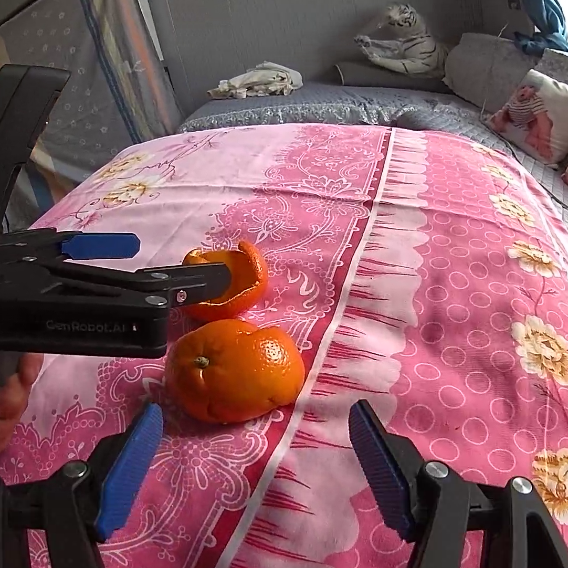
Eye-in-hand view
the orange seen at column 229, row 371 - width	63 mm
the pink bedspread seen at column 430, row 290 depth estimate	183 mm
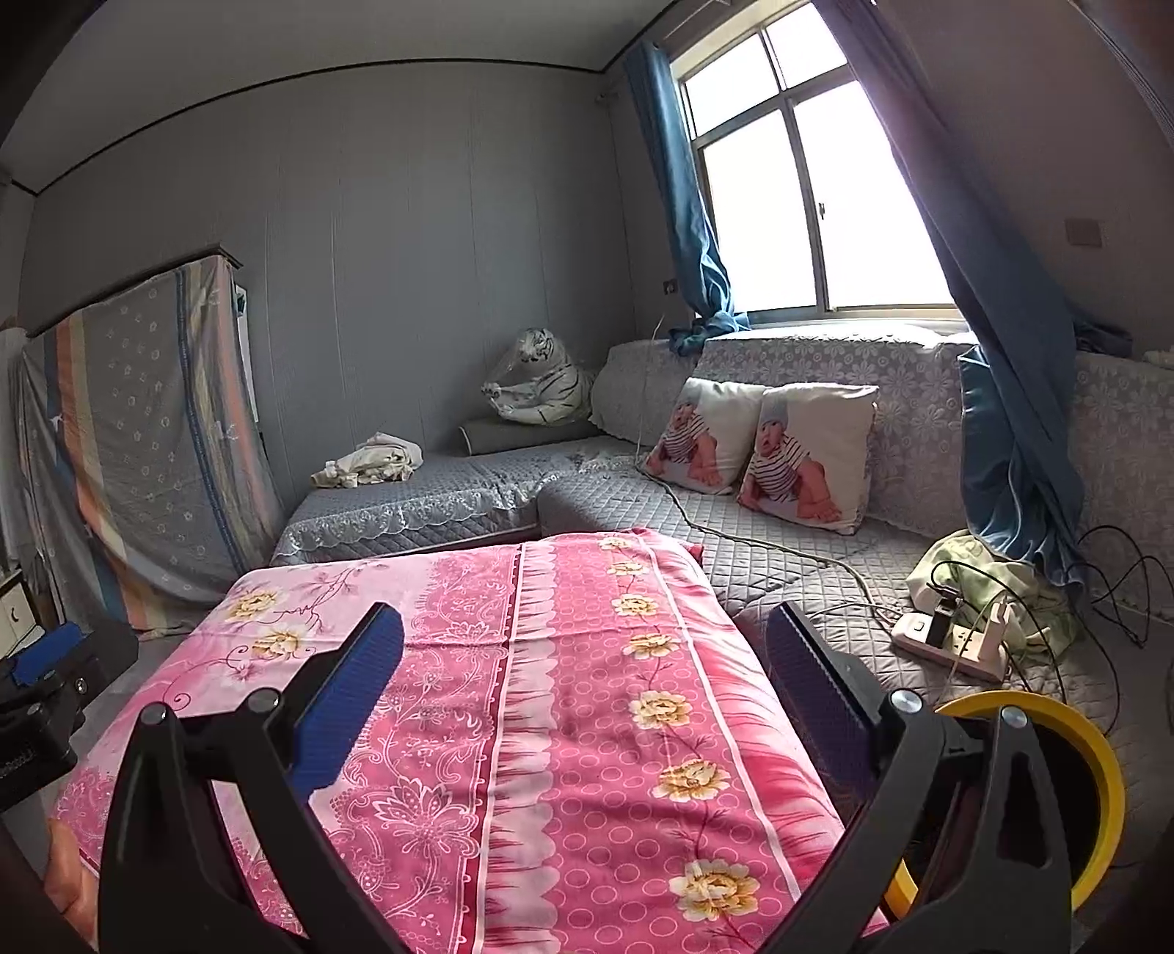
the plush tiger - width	486 mm
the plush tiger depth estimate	2295 mm
